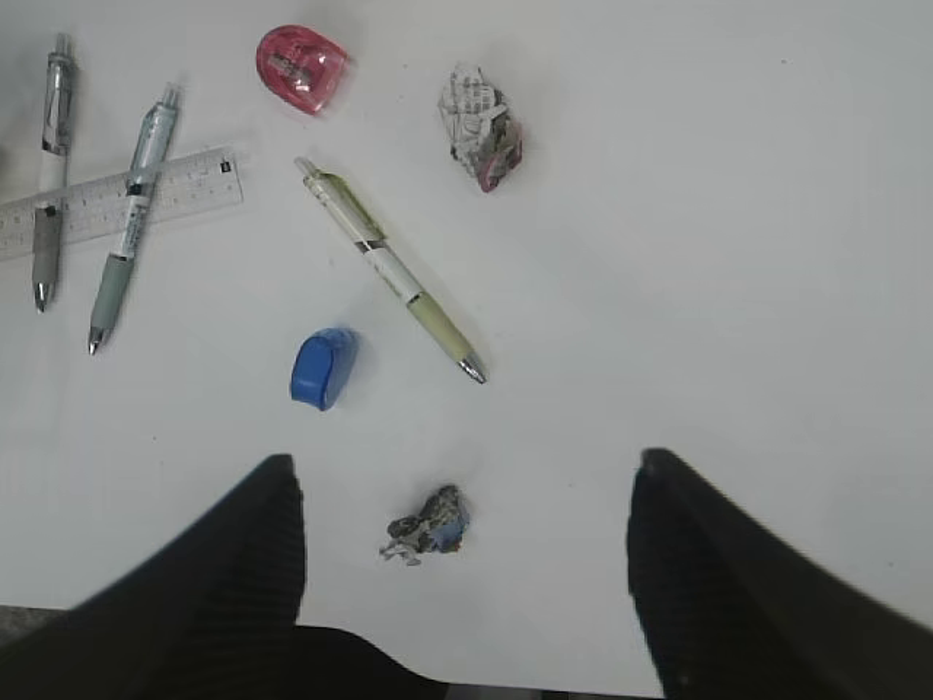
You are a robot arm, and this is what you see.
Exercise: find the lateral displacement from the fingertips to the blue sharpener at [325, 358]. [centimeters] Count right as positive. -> -6.1
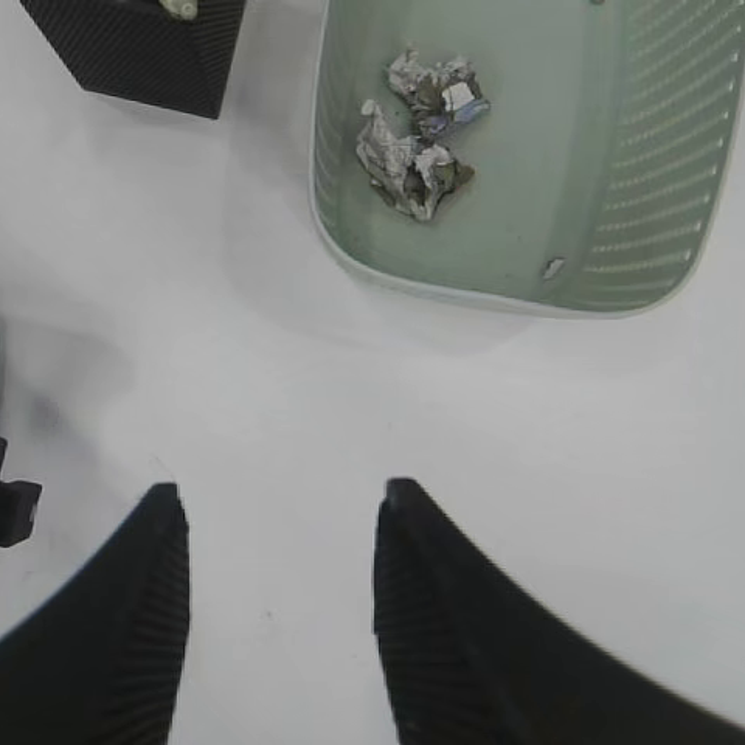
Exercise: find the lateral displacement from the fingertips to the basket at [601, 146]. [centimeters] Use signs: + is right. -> +16.1
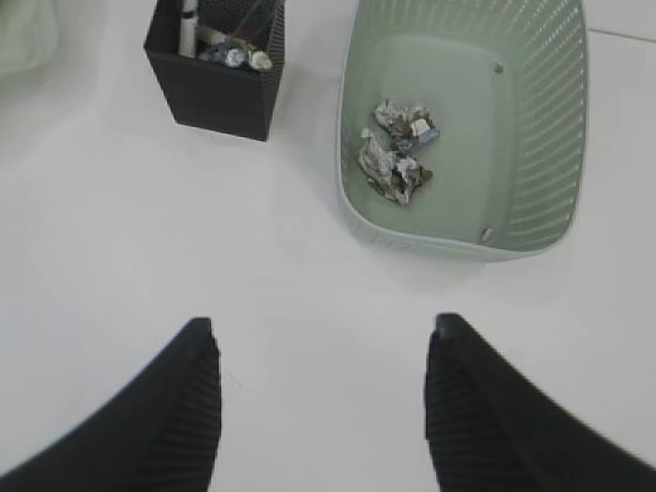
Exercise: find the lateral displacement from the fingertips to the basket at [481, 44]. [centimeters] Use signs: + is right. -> +13.8
